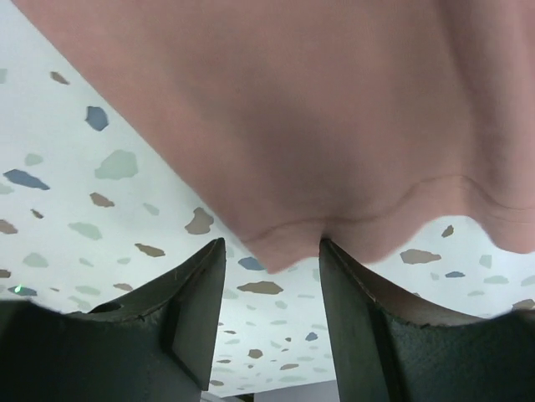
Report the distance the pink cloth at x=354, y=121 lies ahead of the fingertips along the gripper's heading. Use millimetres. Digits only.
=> 15
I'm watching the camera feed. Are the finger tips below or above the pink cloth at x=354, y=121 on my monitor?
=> below
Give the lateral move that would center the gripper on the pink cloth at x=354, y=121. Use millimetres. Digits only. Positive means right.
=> 30
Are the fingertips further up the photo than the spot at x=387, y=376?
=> yes
